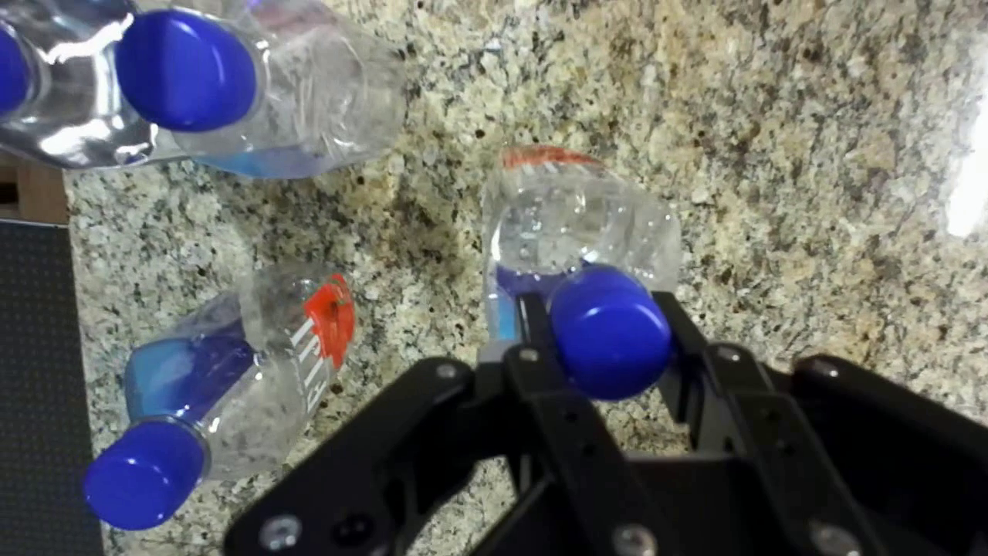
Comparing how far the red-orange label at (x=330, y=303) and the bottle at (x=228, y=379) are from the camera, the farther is the red-orange label.
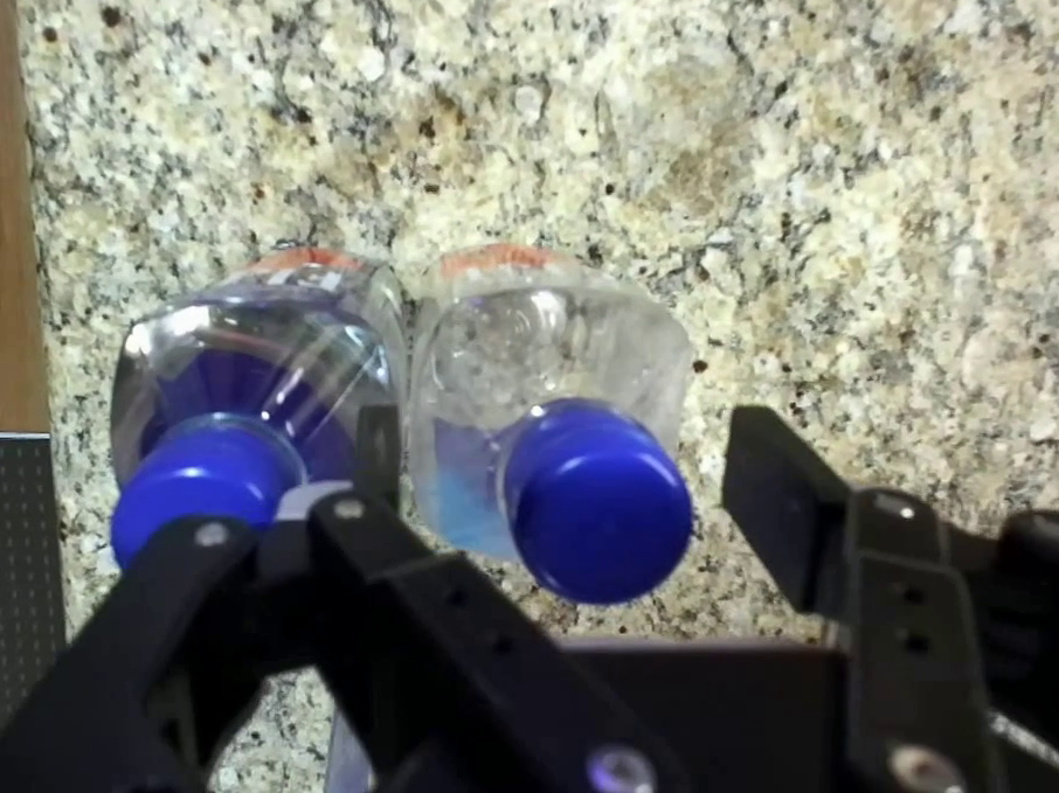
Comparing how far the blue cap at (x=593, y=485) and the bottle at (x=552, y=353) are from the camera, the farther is the bottle.
